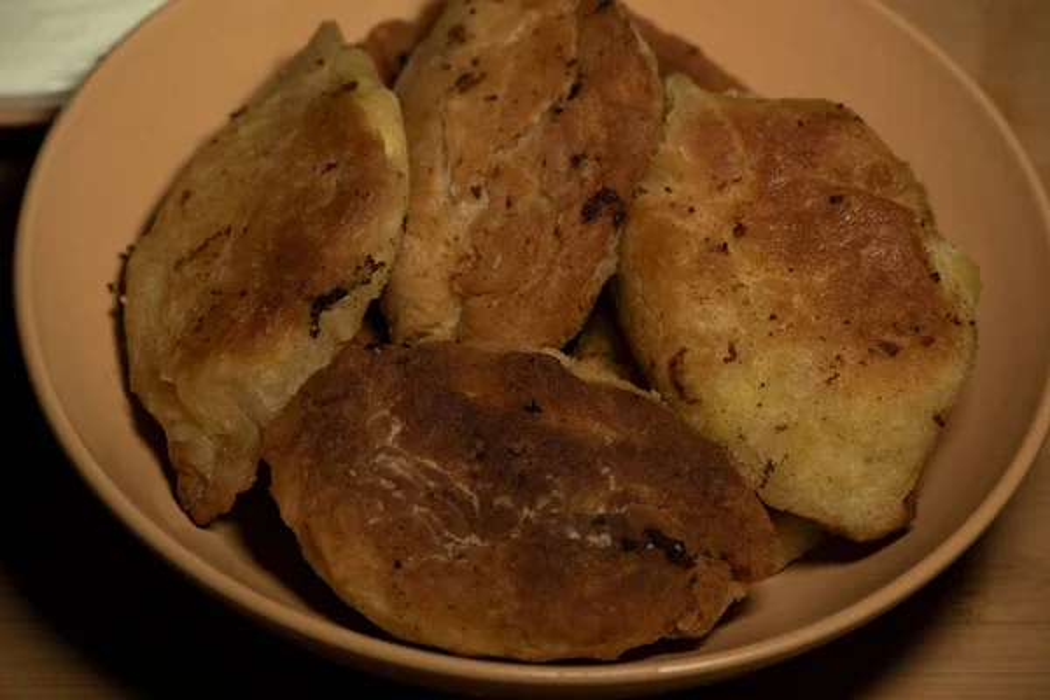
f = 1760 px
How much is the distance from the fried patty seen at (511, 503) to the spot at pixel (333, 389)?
Taking depth into account, the fried patty seen at (511, 503) and the spot at pixel (333, 389) are 1.8 inches apart.
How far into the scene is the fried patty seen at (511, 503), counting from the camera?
From where the picture was taken, the fried patty seen at (511, 503) is about 14.5 inches away.
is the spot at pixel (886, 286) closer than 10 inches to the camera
no
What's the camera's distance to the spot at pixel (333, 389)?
The depth of the spot at pixel (333, 389) is 15.0 inches.
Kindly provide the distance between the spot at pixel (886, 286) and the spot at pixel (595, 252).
The segment joining the spot at pixel (886, 286) and the spot at pixel (595, 252) has a length of 2.7 inches.
